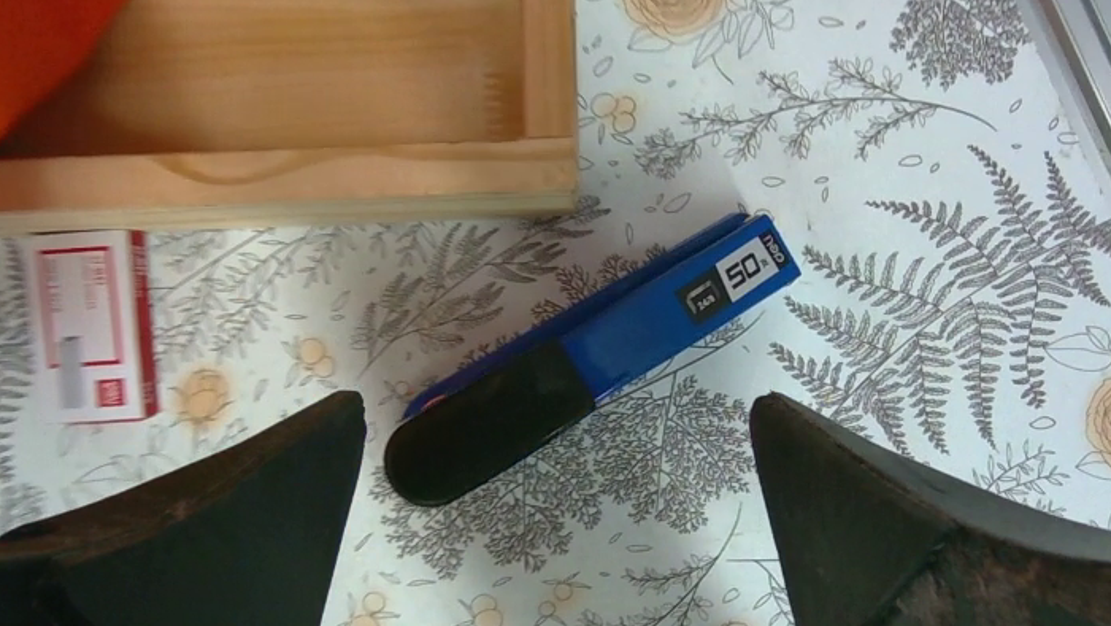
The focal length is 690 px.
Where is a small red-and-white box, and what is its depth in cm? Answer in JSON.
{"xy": [84, 266], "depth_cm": 25.2}
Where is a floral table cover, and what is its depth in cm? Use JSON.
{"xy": [818, 88], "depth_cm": 25.2}
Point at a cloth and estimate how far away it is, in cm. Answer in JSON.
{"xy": [0, 7], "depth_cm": 19.2}
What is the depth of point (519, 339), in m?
0.25
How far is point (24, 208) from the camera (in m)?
0.21
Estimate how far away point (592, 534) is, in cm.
25.7
